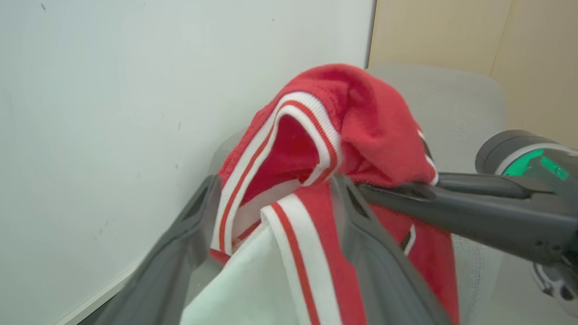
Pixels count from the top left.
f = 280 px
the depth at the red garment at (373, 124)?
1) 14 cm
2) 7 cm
1
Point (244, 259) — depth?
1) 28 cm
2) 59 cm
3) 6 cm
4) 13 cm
4
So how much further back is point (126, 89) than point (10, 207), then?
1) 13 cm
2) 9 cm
1
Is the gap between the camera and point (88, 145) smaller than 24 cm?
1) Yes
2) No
2
